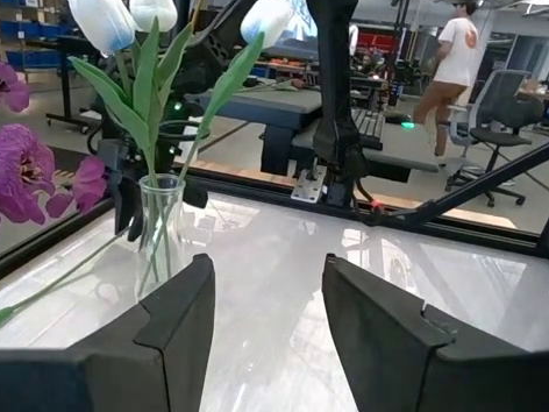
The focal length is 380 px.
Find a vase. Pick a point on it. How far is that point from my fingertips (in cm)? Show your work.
Where the fingertips would meet: at (272, 272), depth ≈ 11.0 cm
Vase: at (162, 186), depth ≈ 39.5 cm
Ahead = object depth − fingertip depth = 39.5 − 11.0 = 28.5 cm
Right of the fingertips ≈ -8.8 cm
Down from the fingertips ≈ -3.9 cm
Straight-line distance = √(ahead² + right² + down²) = √(28.5² + (-8.8)² + (-3.9)²) = 30.1 cm
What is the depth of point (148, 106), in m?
0.302
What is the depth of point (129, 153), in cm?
44.3
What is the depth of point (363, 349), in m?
0.080
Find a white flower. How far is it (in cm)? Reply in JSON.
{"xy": [100, 12], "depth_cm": 23.6}
